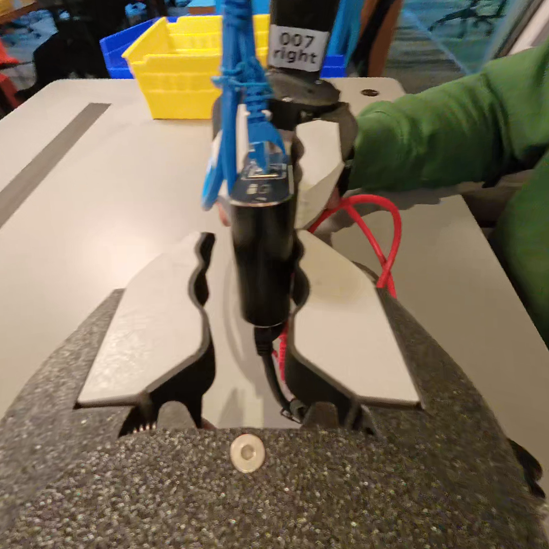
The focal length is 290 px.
Prompt: Tell me how far into the scene the grey table located at (55, 211) sits, measured from the camera. Use inches.
Response: ~13.5 inches

Prompt: the depth at the point at (111, 172), in inches?
Response: ~15.5 inches

Prompt: Between the point at (157, 265) and the point at (326, 367), which is at greater depth?
Response: The point at (157, 265)

Prompt: I want the depth gap: how far behind the point at (137, 423) is the point at (192, 408), in inches?
Response: ~6.1 inches

Prompt: Looking from the camera, how much further away is the point at (148, 72) than the point at (328, 405), in inches?
Response: ~13.8 inches

Prompt: The grey table located at (55, 211) is how far from the point at (111, 172), in inches?
Response: ~3.8 inches

